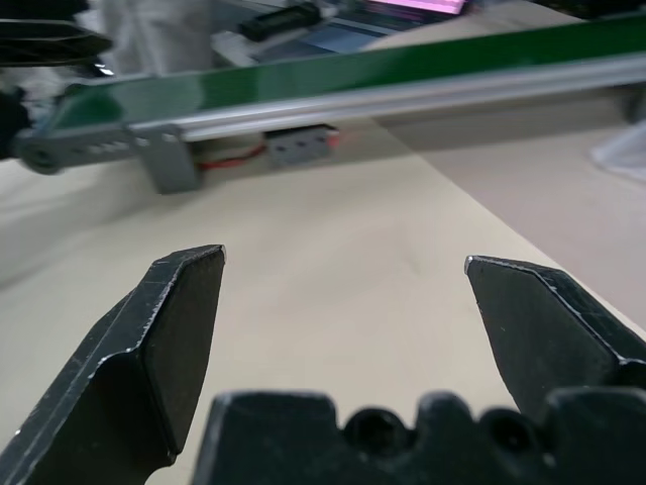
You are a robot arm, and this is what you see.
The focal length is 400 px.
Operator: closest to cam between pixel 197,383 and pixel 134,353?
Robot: pixel 134,353
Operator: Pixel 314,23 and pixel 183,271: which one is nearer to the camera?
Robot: pixel 183,271
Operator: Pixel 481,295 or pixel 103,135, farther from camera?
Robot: pixel 103,135
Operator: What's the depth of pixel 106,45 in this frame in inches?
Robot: 13.4 in
